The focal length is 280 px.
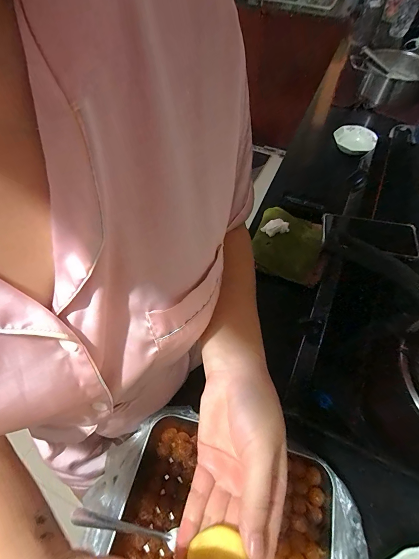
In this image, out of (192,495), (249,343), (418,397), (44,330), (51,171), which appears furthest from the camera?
(418,397)

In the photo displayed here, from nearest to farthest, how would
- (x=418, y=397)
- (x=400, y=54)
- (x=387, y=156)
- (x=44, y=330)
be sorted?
1. (x=44, y=330)
2. (x=418, y=397)
3. (x=387, y=156)
4. (x=400, y=54)

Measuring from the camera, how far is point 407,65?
3.185 ft

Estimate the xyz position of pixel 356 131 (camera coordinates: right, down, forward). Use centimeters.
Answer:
(43.2, -43.4, 83.5)

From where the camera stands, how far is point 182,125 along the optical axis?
0.175 meters

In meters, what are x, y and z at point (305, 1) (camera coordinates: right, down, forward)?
(0.558, -1.617, 1.652)

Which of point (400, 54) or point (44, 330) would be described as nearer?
point (44, 330)

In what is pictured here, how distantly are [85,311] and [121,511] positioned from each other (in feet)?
1.022

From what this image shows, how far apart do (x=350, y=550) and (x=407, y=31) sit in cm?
182.9

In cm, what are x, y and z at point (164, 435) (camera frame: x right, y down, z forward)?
(-6.6, 23.1, 42.0)

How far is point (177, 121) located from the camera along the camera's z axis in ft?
0.568

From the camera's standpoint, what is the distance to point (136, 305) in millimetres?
205

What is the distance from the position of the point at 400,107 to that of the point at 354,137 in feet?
0.712

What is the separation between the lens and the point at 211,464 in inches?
8.74

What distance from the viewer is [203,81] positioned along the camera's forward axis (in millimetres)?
173

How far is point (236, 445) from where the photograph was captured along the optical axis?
0.206 meters

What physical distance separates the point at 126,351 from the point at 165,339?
0.032 metres

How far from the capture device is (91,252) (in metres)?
0.162

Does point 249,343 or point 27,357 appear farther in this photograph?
point 249,343

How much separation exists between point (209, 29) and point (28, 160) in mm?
126

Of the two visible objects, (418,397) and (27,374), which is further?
(418,397)

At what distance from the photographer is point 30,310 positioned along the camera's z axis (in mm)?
174

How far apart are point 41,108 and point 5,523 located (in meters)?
0.255
